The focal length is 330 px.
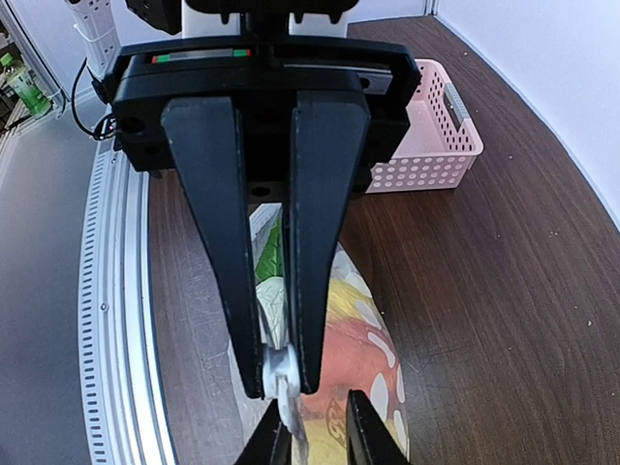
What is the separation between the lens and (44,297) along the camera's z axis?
0.39 m

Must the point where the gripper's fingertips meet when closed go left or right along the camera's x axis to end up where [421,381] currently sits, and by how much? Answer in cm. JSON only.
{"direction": "right", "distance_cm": 11.4}

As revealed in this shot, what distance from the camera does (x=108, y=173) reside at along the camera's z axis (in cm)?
50.2

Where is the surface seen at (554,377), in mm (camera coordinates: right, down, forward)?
(288, 176, 294)

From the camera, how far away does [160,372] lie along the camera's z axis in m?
0.34

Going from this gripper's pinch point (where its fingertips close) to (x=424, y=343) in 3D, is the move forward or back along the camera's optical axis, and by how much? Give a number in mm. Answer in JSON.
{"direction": "forward", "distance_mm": 244}

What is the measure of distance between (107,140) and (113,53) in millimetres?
209

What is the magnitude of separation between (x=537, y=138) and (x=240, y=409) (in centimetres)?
61.3

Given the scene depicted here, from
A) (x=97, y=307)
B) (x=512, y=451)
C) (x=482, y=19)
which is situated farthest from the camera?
(x=482, y=19)

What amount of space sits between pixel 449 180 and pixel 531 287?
0.583ft

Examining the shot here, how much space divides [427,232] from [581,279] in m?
0.24

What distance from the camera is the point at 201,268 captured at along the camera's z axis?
40.2cm

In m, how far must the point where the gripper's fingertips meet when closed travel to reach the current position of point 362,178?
0.09

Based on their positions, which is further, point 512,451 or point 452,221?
point 452,221

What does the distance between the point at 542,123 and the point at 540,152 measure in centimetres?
8.8

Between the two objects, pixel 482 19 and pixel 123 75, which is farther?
pixel 482 19

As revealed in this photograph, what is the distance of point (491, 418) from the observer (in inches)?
11.23

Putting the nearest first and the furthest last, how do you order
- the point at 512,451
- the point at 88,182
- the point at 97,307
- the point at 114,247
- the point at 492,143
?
1. the point at 512,451
2. the point at 97,307
3. the point at 114,247
4. the point at 492,143
5. the point at 88,182

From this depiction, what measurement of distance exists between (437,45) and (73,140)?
83.5 centimetres

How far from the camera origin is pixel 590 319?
0.32 m

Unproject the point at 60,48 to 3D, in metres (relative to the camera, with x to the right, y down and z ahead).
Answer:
(-0.612, -0.438, 0.540)

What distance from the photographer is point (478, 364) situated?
31.7 cm

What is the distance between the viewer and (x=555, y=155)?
0.45m

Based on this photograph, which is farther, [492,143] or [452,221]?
[492,143]

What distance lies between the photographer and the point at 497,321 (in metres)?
0.34

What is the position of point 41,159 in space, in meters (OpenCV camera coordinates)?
(-0.624, -0.163, 0.556)

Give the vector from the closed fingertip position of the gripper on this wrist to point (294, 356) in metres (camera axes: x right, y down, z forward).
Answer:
(-0.007, -0.023, -0.013)
